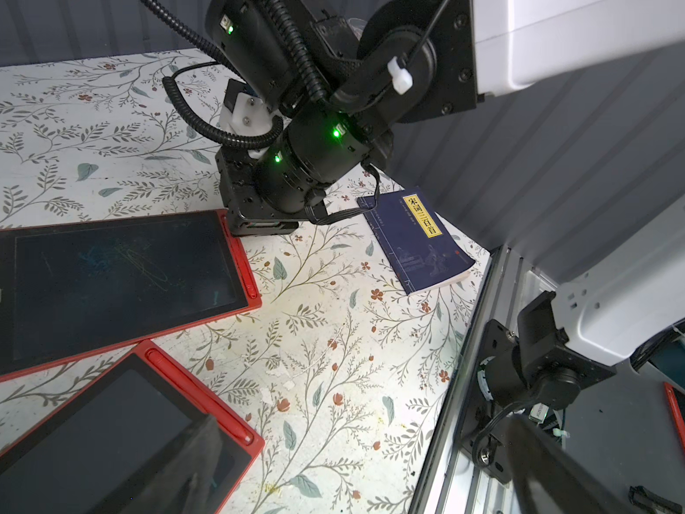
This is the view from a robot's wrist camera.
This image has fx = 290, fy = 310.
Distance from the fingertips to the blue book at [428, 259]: 15.4 inches.
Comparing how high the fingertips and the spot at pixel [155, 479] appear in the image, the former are higher.
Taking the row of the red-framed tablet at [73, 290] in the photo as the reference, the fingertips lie below it.
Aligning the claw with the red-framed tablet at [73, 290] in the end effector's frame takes 10.5 inches left and 2.3 inches down.
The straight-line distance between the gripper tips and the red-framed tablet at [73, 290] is 12.7 inches.
